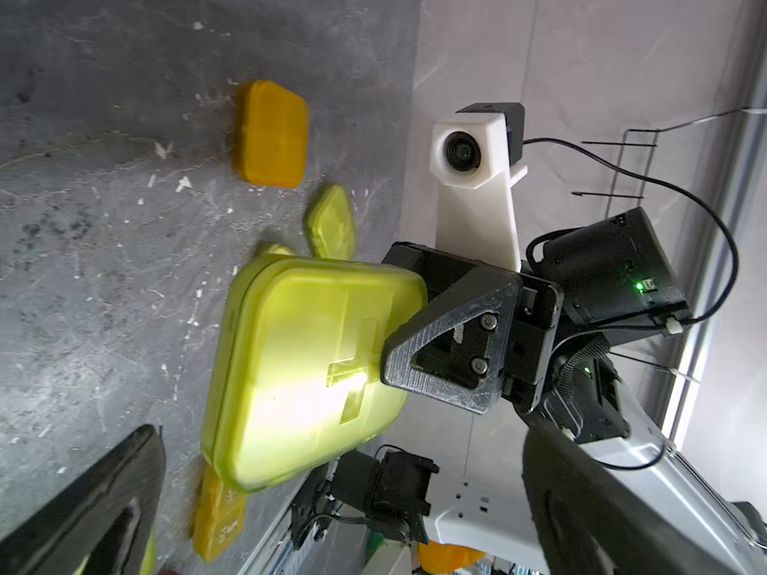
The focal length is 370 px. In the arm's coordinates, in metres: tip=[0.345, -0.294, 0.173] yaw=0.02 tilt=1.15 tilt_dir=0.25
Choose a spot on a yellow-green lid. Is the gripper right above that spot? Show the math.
Yellow-green lid: at (302, 400)
Going straight down, the gripper lands at: (255, 415)
Offset right in the image ≈ 0.015 m
Offset up in the image ≈ -0.003 m
Image right, in the arm's axes = (cos(yaw), sin(yaw)) = (cos(0.02), sin(0.02)) = (1.000, 0.020)
Image up, in the arm's axes = (-sin(yaw), cos(yaw)) = (-0.020, 1.000)
Move = offset right × image right + offset up × image up = 0.015 × (1.000, 0.020) + (-0.003) × (-0.020, 1.000) = (0.015, -0.003) m
New position = tip + move = (0.345, -0.294) + (0.015, -0.003) = (0.360, -0.297) m
Length of the move = √(0.015² + (-0.003)²) = 0.015 m
Lined up (within 0.02 m)? 0.015 < 0.02, so yes
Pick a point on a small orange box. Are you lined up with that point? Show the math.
Small orange box: at (273, 124)
Going straight down, the gripper lands at: (255, 415)
Offset right in the image ≈ 0.165 m
Offset up in the image ≈ 0.081 m
Image right, in the arm's axes = (cos(yaw), sin(yaw)) = (cos(0.02), sin(0.02)) = (1.000, 0.020)
Image up, in the arm's axes = (-sin(yaw), cos(yaw)) = (-0.020, 1.000)
Move = offset right × image right + offset up × image up = 0.165 × (1.000, 0.020) + 0.081 × (-0.020, 1.000) = (0.163, 0.084) m
New position = tip + move = (0.345, -0.294) + (0.163, 0.084) = (0.508, -0.210) m
Length of the move = √(0.163² + 0.084²) = 0.183 m
Lined up (within 0.02 m)? 0.183 ≥ 0.02, so no
